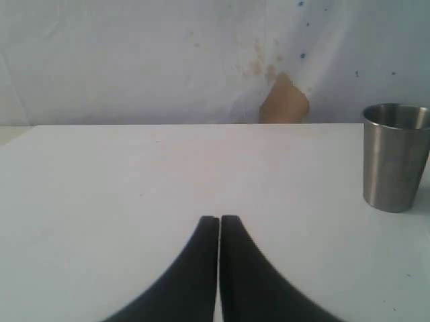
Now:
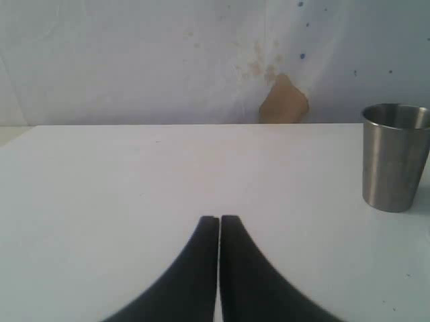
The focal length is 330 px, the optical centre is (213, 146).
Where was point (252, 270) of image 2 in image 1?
on the gripper
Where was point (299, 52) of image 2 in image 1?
[299, 52]
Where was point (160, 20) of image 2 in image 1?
[160, 20]
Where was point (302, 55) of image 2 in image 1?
[303, 54]
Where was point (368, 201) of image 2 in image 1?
[368, 201]
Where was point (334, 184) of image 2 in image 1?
[335, 184]
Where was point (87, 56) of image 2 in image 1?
[87, 56]
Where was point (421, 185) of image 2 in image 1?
[422, 185]
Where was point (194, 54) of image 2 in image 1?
[194, 54]
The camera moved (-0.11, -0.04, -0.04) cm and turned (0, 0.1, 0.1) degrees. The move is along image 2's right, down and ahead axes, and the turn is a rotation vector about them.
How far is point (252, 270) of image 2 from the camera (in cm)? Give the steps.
Same point in image 1: it moves with the camera, so can't triangulate
Depth ~ 8.0 cm
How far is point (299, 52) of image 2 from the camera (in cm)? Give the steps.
Same point in image 1: (299, 52)
Lens distortion: small
Corrected for the turn = (299, 52) rotated by (0, -0.1, -0.1) degrees = (298, 52)
Parallax in x = 298 - 299 = -1 px, too small to triangulate
Depth ~ 68.3 cm
